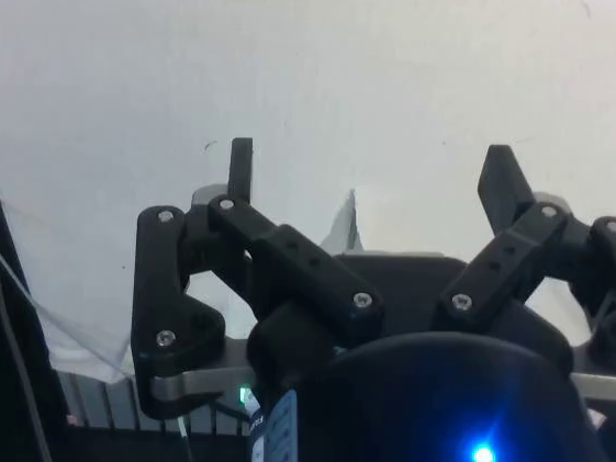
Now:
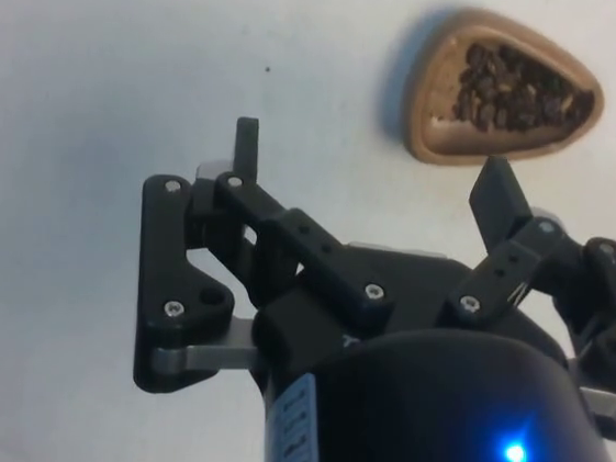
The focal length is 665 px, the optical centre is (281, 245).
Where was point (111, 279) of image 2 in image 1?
[88, 89]
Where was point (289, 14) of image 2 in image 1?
out of view
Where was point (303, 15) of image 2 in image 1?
out of view
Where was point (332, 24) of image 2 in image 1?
out of view
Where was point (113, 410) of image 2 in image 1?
[122, 198]
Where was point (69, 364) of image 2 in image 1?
[82, 165]
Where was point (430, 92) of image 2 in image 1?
out of view
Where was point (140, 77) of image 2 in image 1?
out of view
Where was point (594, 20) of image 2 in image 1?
out of view
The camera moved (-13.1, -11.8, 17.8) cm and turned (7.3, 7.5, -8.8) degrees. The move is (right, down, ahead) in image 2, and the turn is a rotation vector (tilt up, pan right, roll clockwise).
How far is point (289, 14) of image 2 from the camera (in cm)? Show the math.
In image 1: out of view, so can't triangulate
Depth ≈ 31.9 cm
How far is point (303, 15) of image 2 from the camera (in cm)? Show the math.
In image 1: out of view, so can't triangulate
Depth ≈ 31.9 cm
